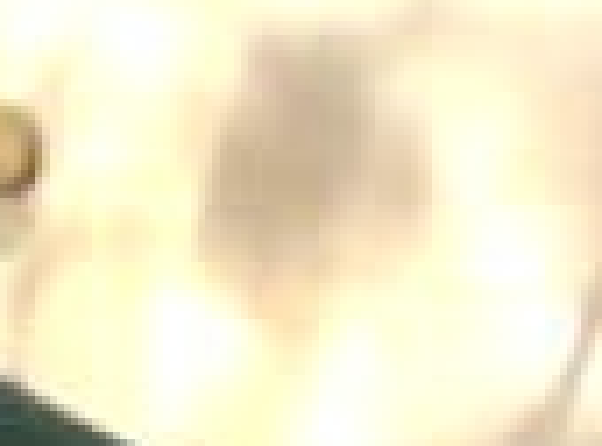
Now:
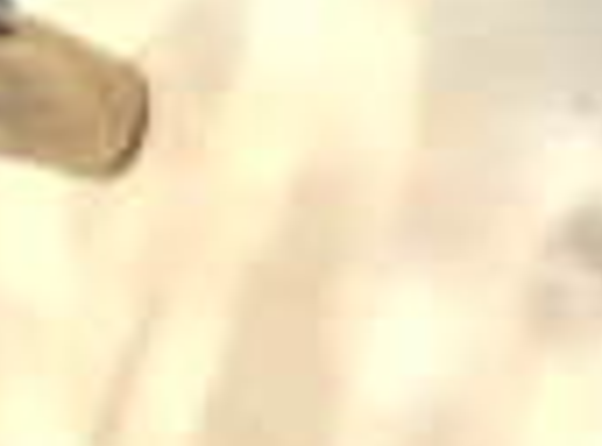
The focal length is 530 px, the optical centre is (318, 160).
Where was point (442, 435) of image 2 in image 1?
[271, 310]
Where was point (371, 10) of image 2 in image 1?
[190, 54]
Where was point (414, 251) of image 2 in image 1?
[235, 202]
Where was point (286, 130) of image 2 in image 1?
[145, 142]
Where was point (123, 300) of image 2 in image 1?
[46, 286]
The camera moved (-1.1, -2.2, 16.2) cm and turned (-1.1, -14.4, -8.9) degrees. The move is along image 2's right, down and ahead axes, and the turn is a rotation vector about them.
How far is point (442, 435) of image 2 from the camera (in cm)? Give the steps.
Match in image 1: (271, 310)
Lens distortion: too large to triangulate
Depth by eye ≈ 22.4 cm
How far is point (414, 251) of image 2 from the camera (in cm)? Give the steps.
Match in image 1: (235, 202)
Lens distortion: small
Corrected for the turn = (235, 202) rotated by (1.1, 14.4, 8.9) degrees = (364, 189)
Parallax in y = 189 − 251 = -62 px
Pixels from centre = 189 − 160 = 29 px
Depth = (focal length × move down − pixels from centre × move ahead) / parallax = (530 × (-2.2) − 29 × 16.2) / (-62) = (-1166 − 469.8) / (-62) = -1635.8 / (-62) = 26.4 cm
